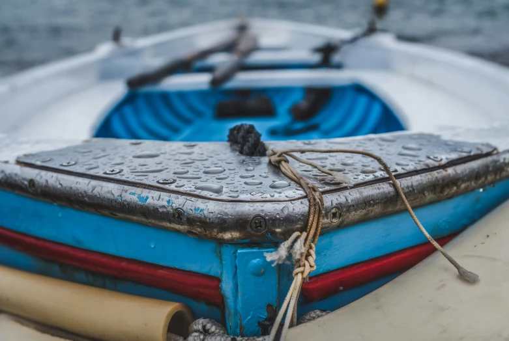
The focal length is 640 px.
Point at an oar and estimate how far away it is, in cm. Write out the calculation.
Location: (184, 61)
Opposite edges: (128, 86), (246, 28)
Size in the image = √((246 − 128)² + (86 − 28)²) = 131 px
Physical size ≈ 65.0 cm
Distance from the camera = focal length × physical size ÷ size in the image = 640 × 65.0 ÷ 131 = 317.6 cm
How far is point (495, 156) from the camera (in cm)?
155.7
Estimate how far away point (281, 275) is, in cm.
135.1
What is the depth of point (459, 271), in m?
1.408
